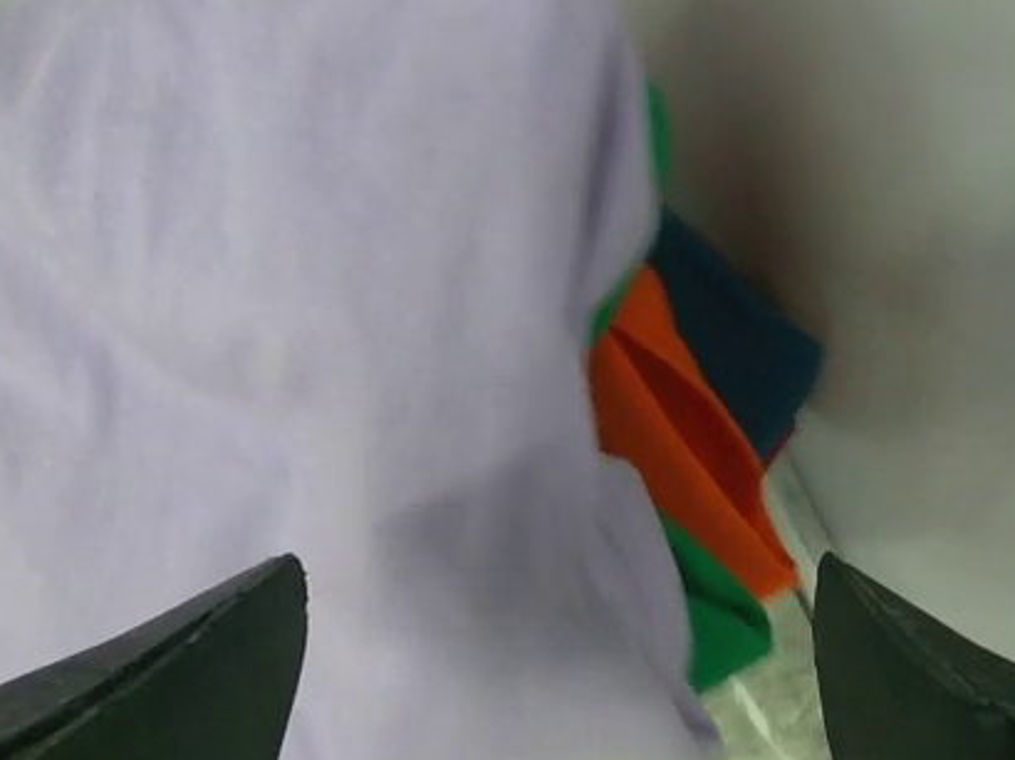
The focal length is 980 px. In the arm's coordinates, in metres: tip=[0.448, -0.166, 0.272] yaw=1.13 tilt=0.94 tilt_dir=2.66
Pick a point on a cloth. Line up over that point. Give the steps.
Cloth: pixel (154, 246)
Spot straight below the gripper: (551, 570)
Gap right in the picture: about -0.081 m
Gap up in the picture: about 0.064 m
Picture right, in the arm's axes = (cos(yaw), sin(yaw)) = (cos(1.13), sin(1.13)) = (0.427, 0.904)
Picture up, in the arm's axes = (-sin(yaw), cos(yaw)) = (-0.904, 0.427)
Move = gap right * picture right + gap up * picture up = -0.081 * (0.427, 0.904) + 0.064 * (-0.904, 0.427) = (-0.092, -0.046) m
Goal = tip + move = (0.448, -0.166) + (-0.092, -0.046) = (0.356, -0.212) m
Distance to move = sqrt((-0.092)^2 + (-0.046)^2) = 0.103 m
Lined up before moving (within 0.02 m)? 0.103 >= 0.02, so no
